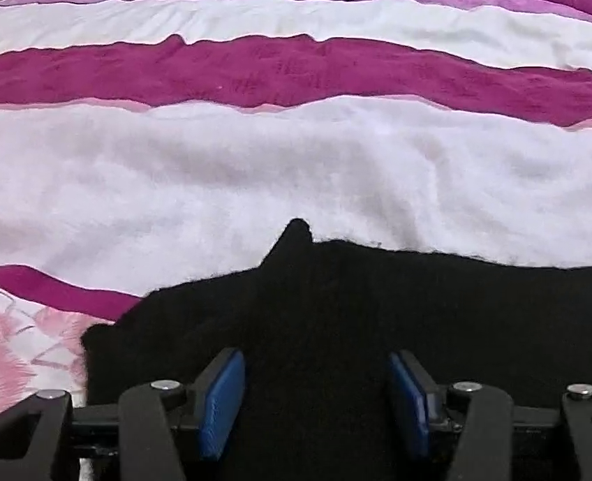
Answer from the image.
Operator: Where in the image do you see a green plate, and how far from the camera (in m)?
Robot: Can't see any green plate
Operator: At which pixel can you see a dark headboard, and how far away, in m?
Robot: Dark headboard not visible
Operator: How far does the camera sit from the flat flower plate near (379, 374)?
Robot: Not in frame
